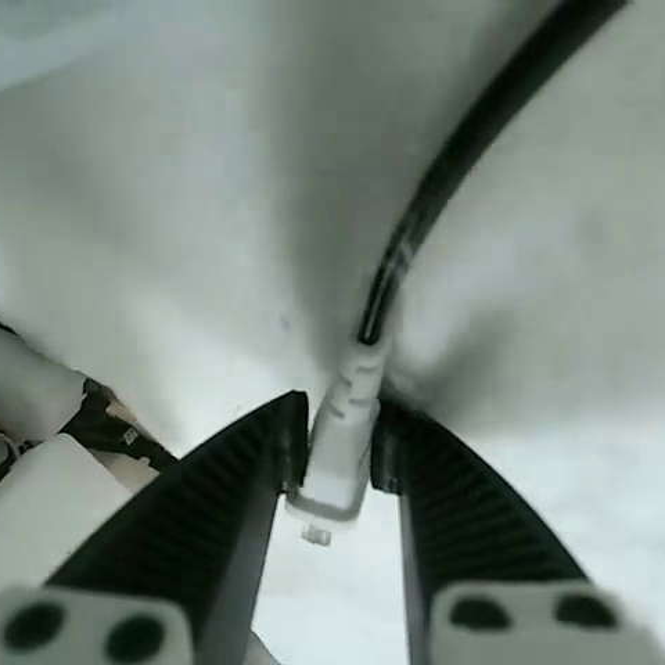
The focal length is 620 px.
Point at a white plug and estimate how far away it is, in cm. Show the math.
Position in the image: (329, 499)
Edges: (314, 427), (369, 446)
Apparent span = √((369 − 314)² + (446 − 427)²) = 58 px
Actual span ≈ 1.1 cm
Depth = focal length × actual span ÷ apparent span = 620 × 1.1 ÷ 58 = 11.8 cm
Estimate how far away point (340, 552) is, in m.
0.177
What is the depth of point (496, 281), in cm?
8.8
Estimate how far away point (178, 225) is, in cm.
11.4
